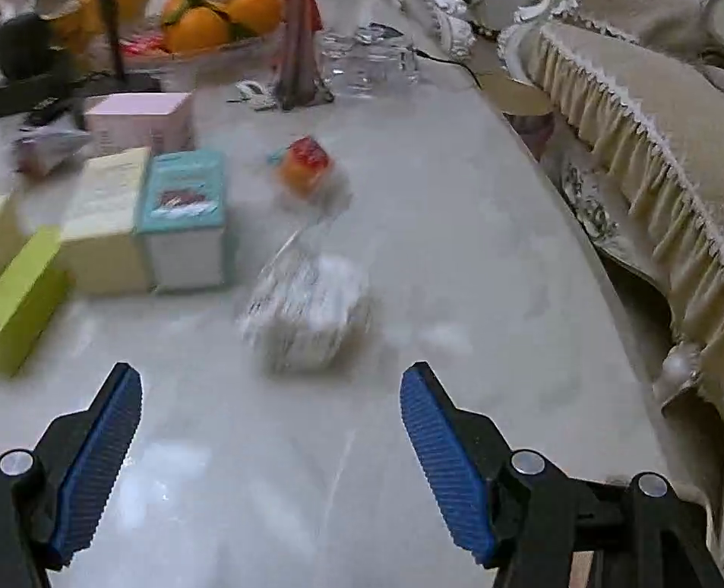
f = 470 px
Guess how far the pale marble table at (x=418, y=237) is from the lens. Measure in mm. Estimated at 311 mm.
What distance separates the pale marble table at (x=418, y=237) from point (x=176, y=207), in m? About 0.158 m apart.
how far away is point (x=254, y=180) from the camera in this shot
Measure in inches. I'd estimate 13.7 in.
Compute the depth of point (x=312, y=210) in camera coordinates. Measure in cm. Roughly 32.2 cm.
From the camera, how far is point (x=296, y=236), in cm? I'd estimate 30.1 cm.
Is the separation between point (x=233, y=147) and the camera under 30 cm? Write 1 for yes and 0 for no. 0
